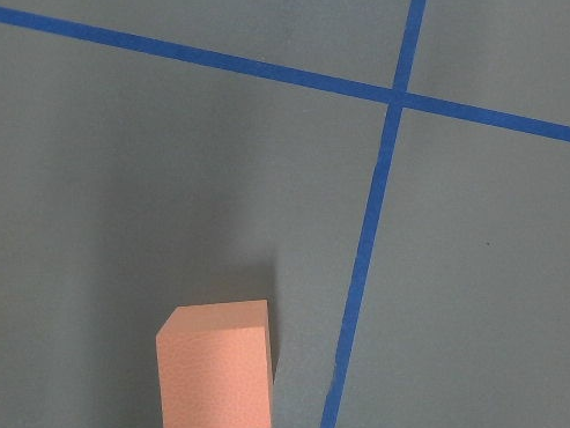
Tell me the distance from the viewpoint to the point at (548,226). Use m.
0.355 m.
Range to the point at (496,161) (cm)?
35.2 cm.
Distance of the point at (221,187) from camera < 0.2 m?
No.
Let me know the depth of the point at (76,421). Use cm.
36.9 cm.
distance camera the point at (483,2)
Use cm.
34.4 cm.
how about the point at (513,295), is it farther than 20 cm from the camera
Yes.
